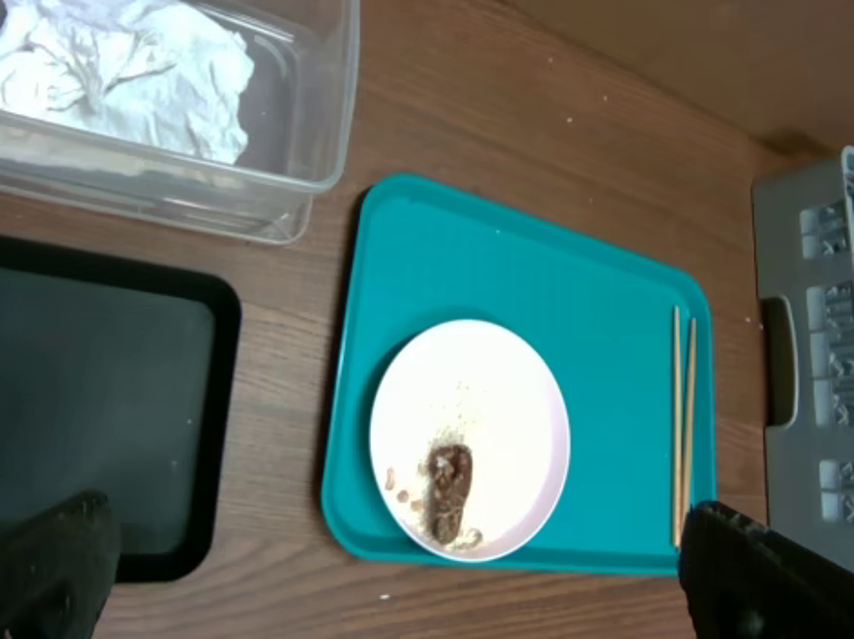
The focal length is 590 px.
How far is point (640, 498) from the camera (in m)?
0.555
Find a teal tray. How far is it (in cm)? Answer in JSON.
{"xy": [458, 258], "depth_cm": 51.3}
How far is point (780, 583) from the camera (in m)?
0.071
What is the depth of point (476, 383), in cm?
48.7
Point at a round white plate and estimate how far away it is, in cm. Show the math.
Pixel: (469, 391)
Edge pixels: (454, 321), (484, 560)
Span in the image = √((484 - 454)² + (560 - 321)²) = 241 px
True span ≈ 18.6 cm
Distance = focal length · true span / span in the image = 590 · 18.6 / 241 = 45.5 cm
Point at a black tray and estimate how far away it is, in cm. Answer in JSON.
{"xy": [26, 360], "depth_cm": 35.6}
